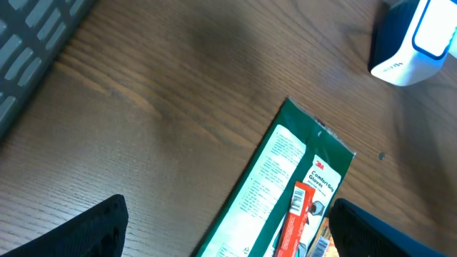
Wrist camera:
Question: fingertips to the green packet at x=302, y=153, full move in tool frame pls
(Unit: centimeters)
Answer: 9.7 centimeters right; 9.5 centimeters down; 19.5 centimeters forward

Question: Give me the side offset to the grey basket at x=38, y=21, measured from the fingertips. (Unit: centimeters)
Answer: 13.1 centimeters left

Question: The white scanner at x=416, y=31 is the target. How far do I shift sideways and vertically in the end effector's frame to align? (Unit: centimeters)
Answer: 27.0 centimeters right; 5.4 centimeters up

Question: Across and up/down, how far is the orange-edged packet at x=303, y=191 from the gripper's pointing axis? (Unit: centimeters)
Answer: 9.7 centimeters right; 13.4 centimeters down

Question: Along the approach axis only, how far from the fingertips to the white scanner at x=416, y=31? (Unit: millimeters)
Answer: 291 millimeters

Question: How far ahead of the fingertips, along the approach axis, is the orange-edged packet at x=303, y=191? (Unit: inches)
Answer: 6.5 inches

